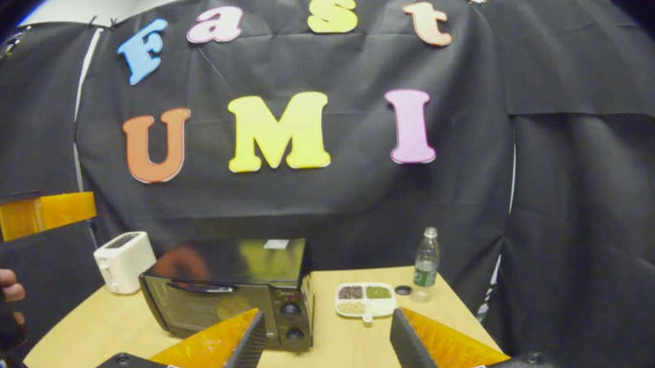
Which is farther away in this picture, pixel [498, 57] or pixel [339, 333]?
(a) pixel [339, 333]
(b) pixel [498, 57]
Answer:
(b) pixel [498, 57]
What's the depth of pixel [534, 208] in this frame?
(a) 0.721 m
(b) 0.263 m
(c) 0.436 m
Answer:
(a) 0.721 m
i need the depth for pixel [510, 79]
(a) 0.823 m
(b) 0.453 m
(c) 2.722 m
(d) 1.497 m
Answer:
(a) 0.823 m
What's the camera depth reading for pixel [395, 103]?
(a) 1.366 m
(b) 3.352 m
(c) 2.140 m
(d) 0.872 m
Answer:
(d) 0.872 m
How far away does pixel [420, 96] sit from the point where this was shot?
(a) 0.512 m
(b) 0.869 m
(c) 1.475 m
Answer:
(b) 0.869 m
